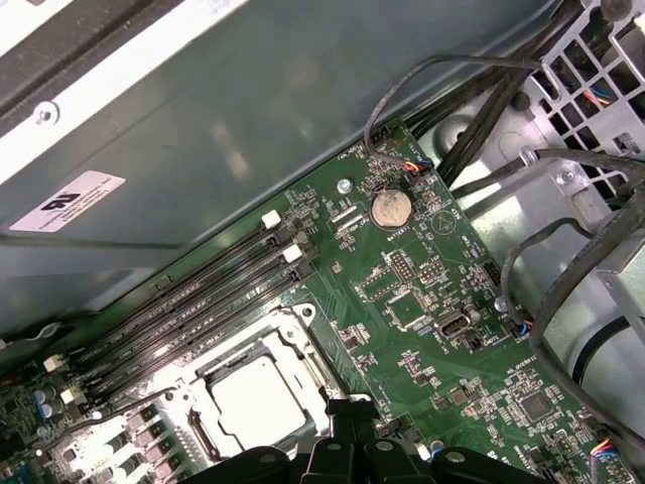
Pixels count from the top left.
1. Does the point at (53, 404) sit beyond the 160 mm mark from the camera?
Yes
2. Identify the one closer to the camera: the point at (637, 230) or the point at (265, 387). Tell me briefly.
The point at (637, 230), it seems.
3. Depth to the point at (259, 124), please. Roughly is fine. Tell me briefly.
Close to 138 mm.
4. The point at (218, 77) closer than 70 mm to the lens?
No
5. How far away from the viewer does the point at (497, 440) sit? Roughly is fine. Tell me briefly.
The camera is 201 mm from the point at (497, 440).
6. Guess how far the point at (598, 313) is from the lens. Roughly is fine. Tell me briefly.
About 208 mm.
